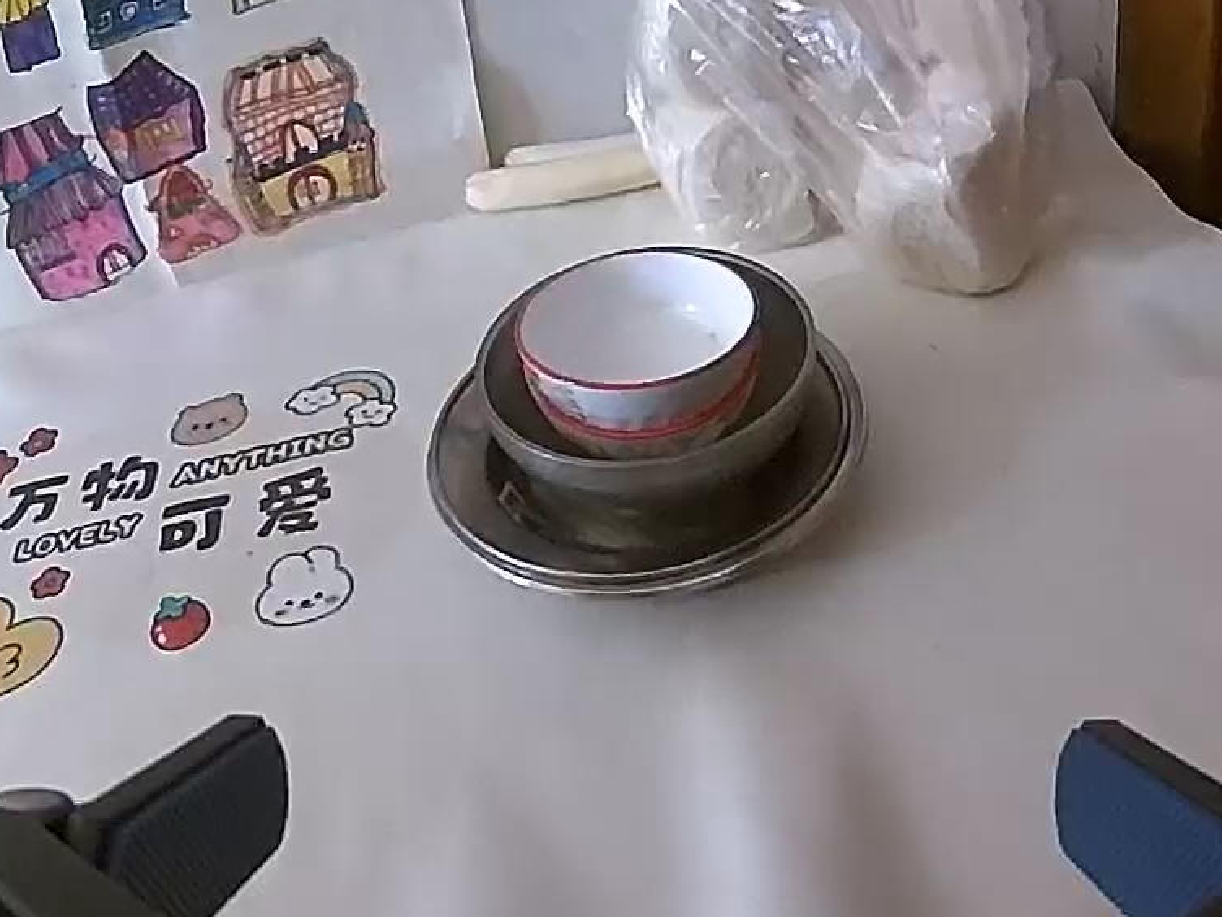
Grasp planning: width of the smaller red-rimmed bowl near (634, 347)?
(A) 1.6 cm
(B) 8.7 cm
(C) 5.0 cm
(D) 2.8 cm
B
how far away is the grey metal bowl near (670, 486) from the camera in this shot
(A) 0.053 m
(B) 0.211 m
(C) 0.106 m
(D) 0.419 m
D
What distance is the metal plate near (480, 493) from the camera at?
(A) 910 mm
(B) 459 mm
B
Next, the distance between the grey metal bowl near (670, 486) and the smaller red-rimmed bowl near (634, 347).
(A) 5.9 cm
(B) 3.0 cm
A
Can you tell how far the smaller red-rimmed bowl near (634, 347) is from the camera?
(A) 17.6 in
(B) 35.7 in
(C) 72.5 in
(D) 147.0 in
A
